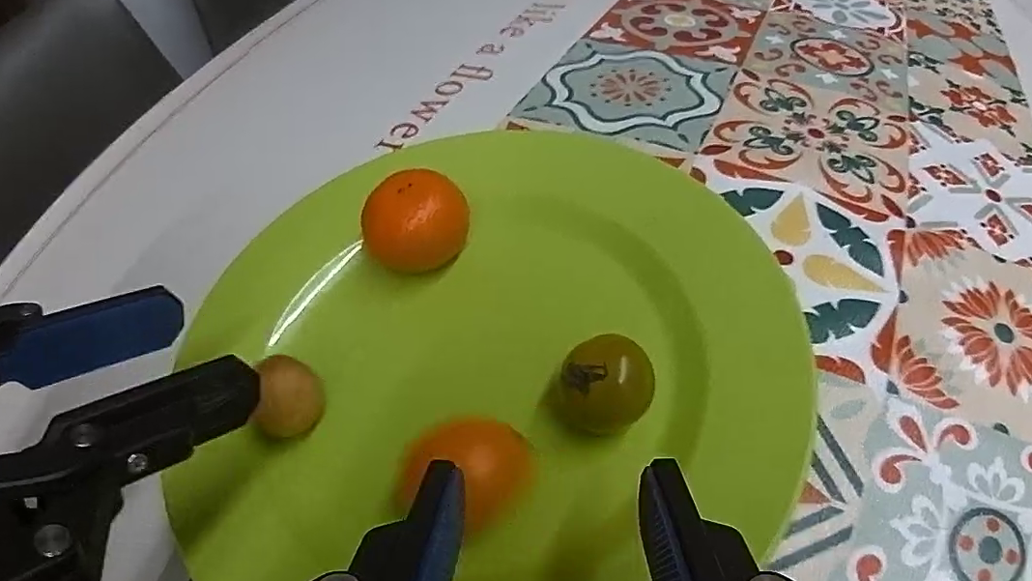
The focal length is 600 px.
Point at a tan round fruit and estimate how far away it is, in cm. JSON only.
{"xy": [288, 410], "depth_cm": 17.5}
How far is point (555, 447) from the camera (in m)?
0.180
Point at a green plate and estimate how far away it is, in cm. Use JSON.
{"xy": [588, 236], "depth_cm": 22.6}
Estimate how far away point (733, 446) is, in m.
0.162
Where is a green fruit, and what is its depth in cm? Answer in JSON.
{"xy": [604, 389], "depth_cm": 16.5}
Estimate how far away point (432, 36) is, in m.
0.366
